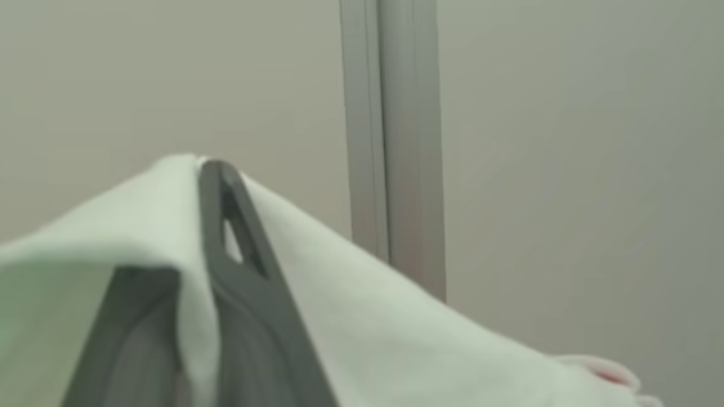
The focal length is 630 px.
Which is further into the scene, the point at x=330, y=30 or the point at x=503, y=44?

The point at x=503, y=44 is more distant.

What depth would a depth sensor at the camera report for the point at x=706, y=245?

Maybe 22.4 inches.

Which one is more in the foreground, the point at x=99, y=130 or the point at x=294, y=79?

It's the point at x=99, y=130.

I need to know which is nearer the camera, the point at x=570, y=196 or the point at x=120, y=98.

Pretty sure it's the point at x=120, y=98.

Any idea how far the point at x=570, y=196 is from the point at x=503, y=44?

They're about 4.8 inches apart.

